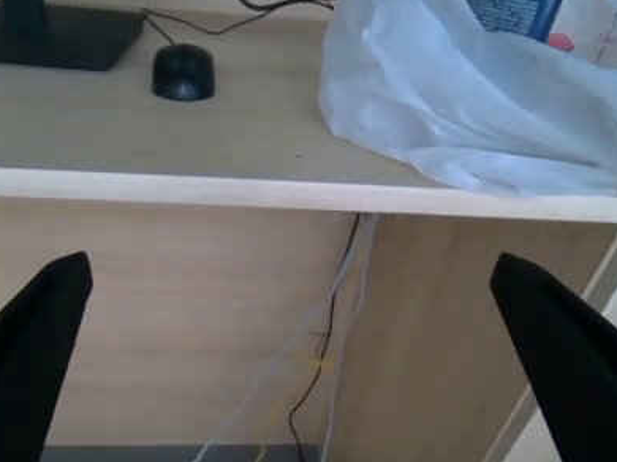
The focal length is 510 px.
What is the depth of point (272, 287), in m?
0.925
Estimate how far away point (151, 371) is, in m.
1.041
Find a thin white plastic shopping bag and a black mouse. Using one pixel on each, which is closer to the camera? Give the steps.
Thin white plastic shopping bag: pixel (516, 116), depth ≈ 29.4 cm
Black mouse: pixel (182, 65), depth ≈ 40.3 cm
Comparison: 29.4 < 40.3
Answer: thin white plastic shopping bag
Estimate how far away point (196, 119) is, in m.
0.374
